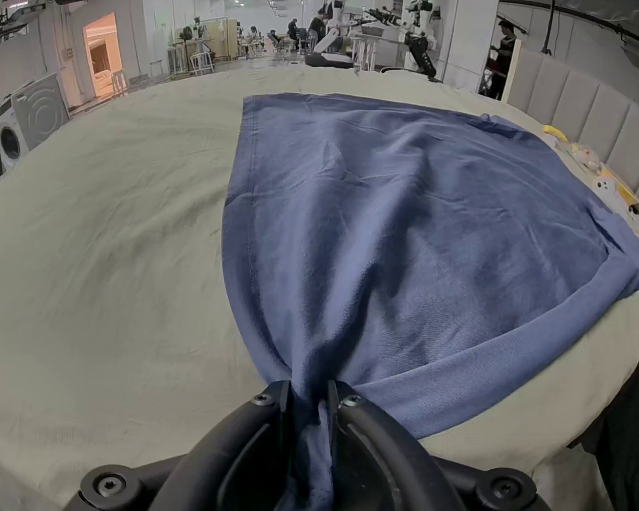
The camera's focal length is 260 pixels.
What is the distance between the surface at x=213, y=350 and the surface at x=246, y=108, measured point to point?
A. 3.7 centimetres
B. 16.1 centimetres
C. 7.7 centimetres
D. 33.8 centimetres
D
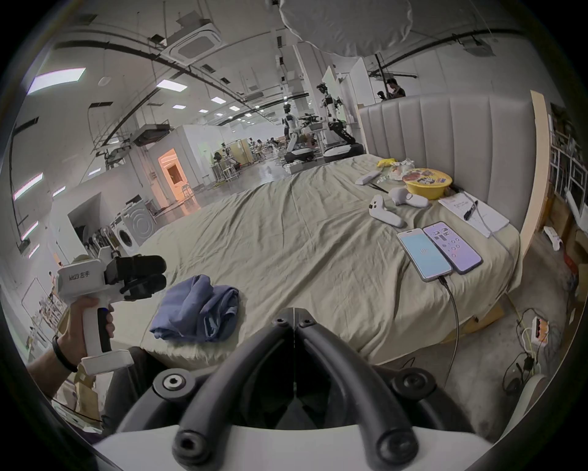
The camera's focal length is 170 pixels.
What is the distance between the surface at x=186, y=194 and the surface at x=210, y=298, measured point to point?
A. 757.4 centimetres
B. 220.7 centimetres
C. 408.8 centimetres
A
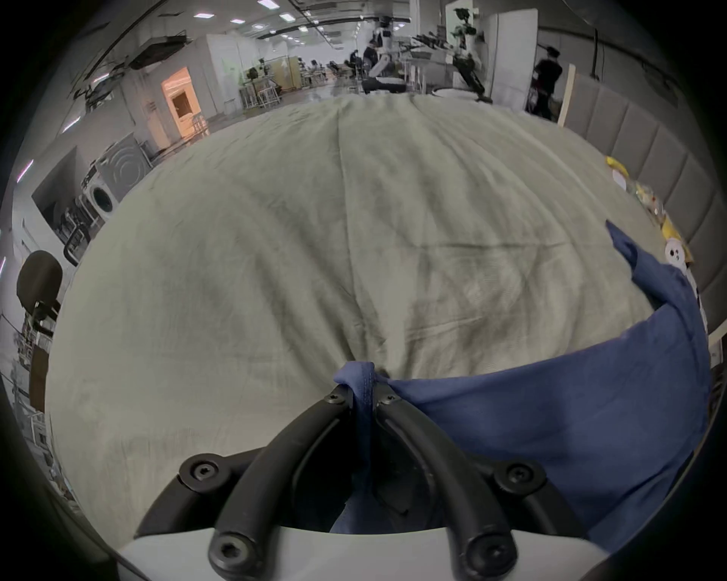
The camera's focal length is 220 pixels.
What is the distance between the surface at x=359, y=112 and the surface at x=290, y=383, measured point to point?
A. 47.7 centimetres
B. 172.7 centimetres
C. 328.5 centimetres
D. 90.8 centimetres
A
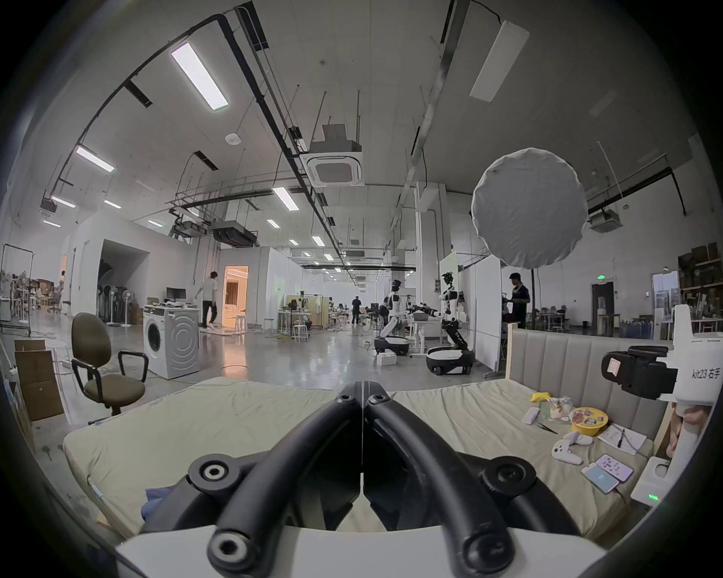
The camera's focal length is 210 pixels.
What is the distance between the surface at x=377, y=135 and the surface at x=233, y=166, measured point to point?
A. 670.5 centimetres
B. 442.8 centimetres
B
